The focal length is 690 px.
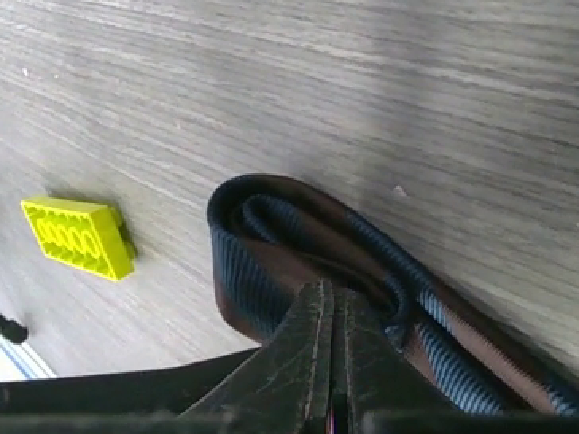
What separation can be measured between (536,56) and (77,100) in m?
0.216

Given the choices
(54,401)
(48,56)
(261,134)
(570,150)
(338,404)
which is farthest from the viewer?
(48,56)

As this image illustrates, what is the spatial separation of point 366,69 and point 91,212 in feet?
0.597

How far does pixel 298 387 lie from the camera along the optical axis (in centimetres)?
8.8

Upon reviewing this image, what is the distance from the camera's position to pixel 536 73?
0.381ft

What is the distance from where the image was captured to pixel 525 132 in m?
0.123

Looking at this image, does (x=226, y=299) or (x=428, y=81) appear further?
(x=226, y=299)

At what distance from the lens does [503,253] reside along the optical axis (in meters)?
0.140

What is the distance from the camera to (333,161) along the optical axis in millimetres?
171

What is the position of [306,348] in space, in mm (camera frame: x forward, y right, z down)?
(103, 3, 20)

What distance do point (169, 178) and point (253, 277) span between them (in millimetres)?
90

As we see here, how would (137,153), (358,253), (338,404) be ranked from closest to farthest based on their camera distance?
(338,404) → (358,253) → (137,153)

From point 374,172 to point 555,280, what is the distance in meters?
0.049

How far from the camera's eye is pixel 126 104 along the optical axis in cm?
25.1

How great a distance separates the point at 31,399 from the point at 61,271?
0.967 feet

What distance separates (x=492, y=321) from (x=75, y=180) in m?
0.235

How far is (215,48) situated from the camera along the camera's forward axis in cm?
19.1

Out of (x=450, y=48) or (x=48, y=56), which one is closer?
(x=450, y=48)

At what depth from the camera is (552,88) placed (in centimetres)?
11.5

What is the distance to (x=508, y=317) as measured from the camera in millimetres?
147

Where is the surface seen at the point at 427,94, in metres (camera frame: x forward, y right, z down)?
(0.138, 0.028, -0.025)

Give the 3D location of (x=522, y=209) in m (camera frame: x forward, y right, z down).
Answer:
(0.131, 0.045, -0.002)

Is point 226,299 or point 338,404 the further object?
point 226,299
